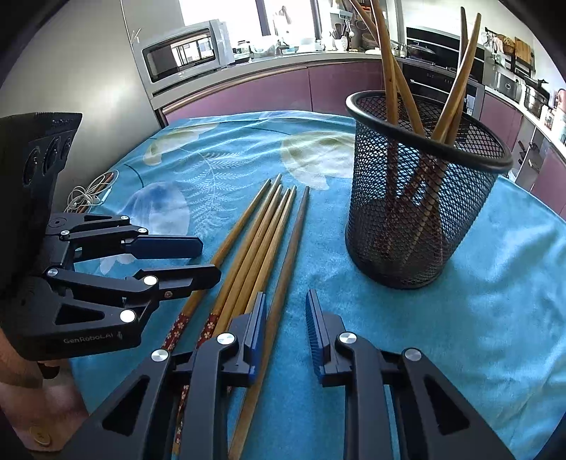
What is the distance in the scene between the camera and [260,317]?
0.317ft

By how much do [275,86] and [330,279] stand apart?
2.973 ft

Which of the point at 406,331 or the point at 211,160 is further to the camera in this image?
the point at 211,160

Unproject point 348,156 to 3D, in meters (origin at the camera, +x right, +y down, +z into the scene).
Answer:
(0.071, -0.097, 0.217)

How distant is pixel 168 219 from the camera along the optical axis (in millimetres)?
193

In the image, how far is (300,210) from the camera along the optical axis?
0.564ft

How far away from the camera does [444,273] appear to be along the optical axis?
4.76 inches

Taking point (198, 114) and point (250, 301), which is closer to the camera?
point (250, 301)

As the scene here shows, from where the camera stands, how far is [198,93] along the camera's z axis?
21.06 inches

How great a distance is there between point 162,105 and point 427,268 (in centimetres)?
72.1

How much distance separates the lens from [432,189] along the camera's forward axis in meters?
0.072

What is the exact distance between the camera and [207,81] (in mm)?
529

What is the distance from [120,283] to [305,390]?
0.356ft

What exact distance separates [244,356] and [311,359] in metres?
0.048

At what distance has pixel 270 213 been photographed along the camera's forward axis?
175 mm

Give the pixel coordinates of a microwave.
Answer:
(184,55)

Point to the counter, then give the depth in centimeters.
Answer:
[268, 67], 65.0 centimeters

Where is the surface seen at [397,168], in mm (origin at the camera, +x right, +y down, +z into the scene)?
(47, -32, 78)

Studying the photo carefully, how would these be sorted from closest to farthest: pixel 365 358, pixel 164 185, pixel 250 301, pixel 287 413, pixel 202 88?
pixel 365 358
pixel 287 413
pixel 250 301
pixel 164 185
pixel 202 88
